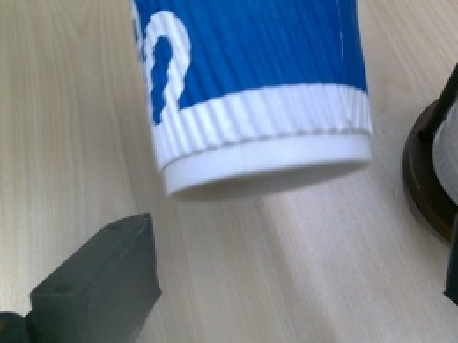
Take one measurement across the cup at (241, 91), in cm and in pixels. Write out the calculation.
Physical size ≈ 5.2 cm
Opposite edges: (150, 102), (365, 77)
Size in pixels = √((365 - 150)² + (102 - 77)²) = 216 px
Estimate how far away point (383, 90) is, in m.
0.23
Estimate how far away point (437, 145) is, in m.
0.19
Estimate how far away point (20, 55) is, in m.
0.26
